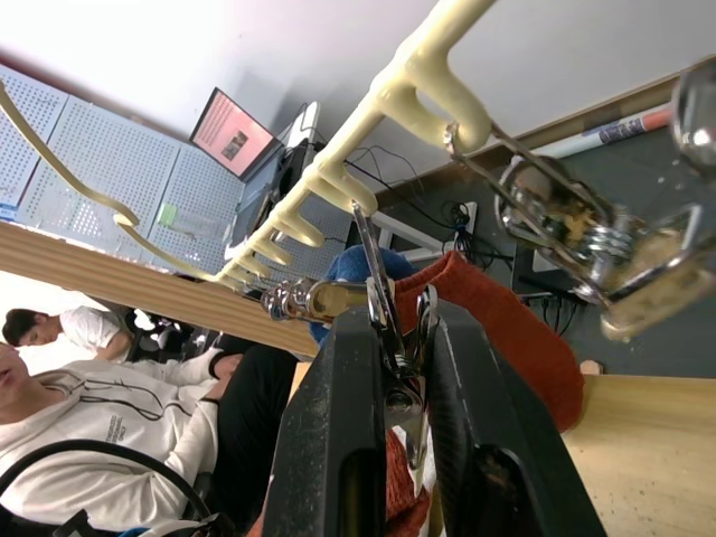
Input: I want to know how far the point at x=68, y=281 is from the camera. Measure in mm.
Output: 450
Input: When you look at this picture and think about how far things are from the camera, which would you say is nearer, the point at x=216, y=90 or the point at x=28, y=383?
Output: point at x=28, y=383
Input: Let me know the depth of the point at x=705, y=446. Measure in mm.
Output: 240
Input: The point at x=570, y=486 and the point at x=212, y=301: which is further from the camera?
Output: point at x=212, y=301
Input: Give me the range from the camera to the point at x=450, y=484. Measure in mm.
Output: 69
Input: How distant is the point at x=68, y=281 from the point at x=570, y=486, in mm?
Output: 513
